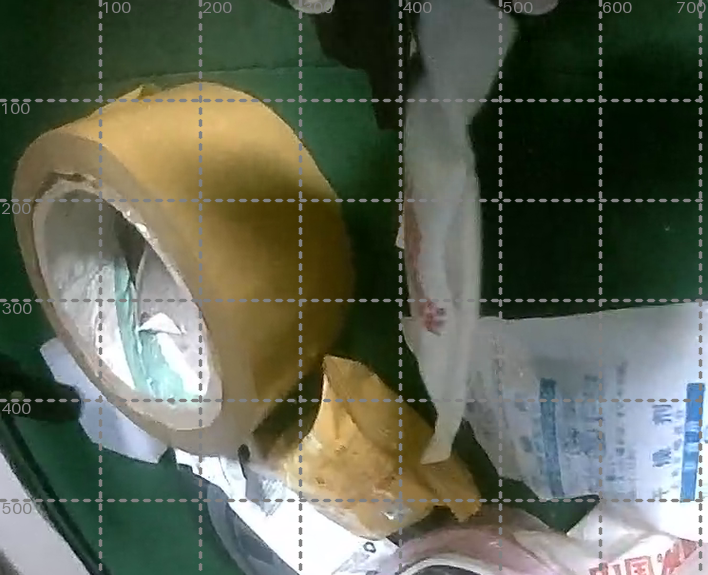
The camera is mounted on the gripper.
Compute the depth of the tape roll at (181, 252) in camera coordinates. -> approx. 133 mm
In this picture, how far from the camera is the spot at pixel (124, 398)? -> approx. 190 mm
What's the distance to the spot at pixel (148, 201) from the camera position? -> approx. 130 mm
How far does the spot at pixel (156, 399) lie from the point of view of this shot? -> approx. 181 mm
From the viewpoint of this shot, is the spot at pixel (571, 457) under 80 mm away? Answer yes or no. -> no
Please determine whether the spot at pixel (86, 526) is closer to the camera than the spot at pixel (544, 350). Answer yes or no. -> no
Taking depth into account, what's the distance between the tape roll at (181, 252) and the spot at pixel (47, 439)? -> approx. 429 mm
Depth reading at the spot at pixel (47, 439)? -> approx. 461 mm
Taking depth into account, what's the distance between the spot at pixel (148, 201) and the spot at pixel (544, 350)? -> approx. 98 mm
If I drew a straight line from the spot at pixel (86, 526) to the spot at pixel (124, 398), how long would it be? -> approx. 480 mm
